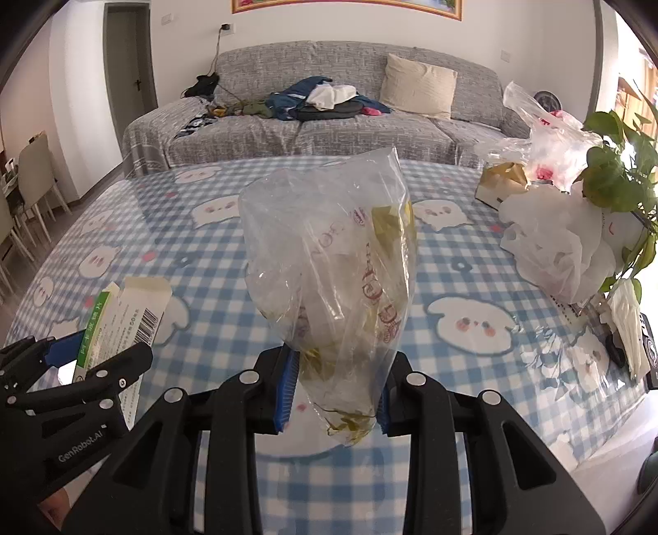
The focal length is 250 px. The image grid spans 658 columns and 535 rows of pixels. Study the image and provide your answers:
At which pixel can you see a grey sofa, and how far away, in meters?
(329, 119), 0.954 meters

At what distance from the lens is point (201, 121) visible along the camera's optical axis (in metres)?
1.036

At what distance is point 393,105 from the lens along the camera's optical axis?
47.03 inches

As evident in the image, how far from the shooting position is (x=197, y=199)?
0.387 meters

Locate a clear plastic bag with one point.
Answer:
(333,264)

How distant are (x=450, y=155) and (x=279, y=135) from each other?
28.62 inches

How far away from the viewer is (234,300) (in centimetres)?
24.2

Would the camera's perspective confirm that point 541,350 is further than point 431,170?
No

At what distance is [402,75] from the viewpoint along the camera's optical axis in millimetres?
1099

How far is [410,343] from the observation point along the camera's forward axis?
0.697 ft

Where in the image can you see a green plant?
(617, 181)

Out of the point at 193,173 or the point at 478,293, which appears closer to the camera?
the point at 478,293

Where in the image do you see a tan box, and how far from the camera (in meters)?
[502, 185], 0.356 meters

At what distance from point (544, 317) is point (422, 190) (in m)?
0.290

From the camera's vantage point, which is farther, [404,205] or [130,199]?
[130,199]

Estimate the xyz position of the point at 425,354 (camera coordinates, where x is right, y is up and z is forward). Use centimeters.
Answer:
(8.0, -7.6, 20.5)

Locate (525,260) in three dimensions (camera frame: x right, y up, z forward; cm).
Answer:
(26.1, 1.1, 27.8)

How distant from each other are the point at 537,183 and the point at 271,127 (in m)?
0.942

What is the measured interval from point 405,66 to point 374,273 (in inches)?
62.14

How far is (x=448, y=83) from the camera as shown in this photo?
3.604ft

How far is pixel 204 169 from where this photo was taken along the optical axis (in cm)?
48.3
